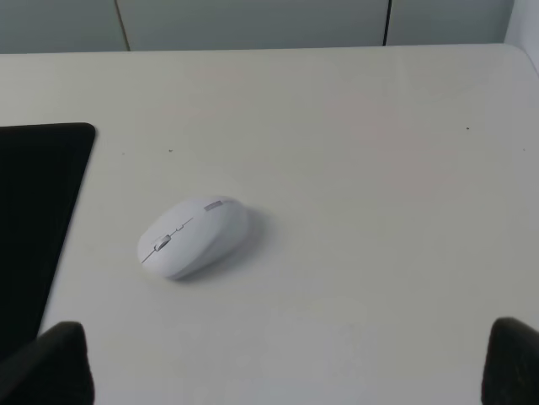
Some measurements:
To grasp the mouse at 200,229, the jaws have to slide left.
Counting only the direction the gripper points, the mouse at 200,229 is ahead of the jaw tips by 28.5 cm.
